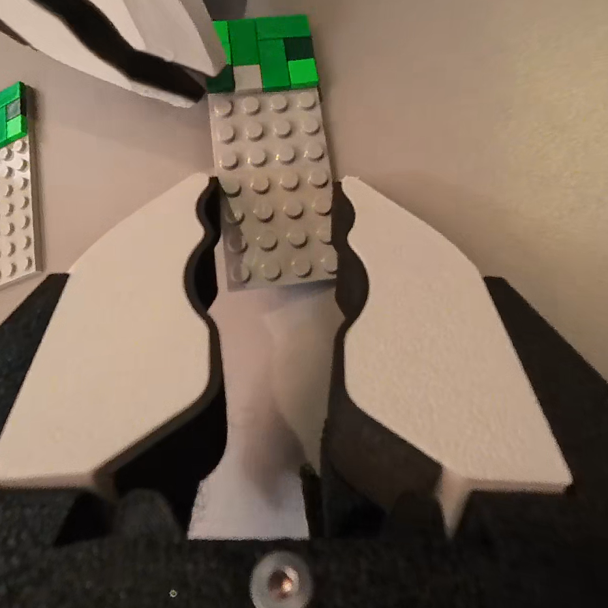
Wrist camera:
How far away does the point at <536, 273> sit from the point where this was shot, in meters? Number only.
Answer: 0.126
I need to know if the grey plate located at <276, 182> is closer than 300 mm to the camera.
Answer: Yes.
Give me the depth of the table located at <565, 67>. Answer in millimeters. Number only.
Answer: 126
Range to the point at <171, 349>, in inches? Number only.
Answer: 3.2
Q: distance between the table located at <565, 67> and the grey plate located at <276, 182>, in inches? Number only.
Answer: 3.1
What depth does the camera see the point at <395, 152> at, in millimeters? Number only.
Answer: 141
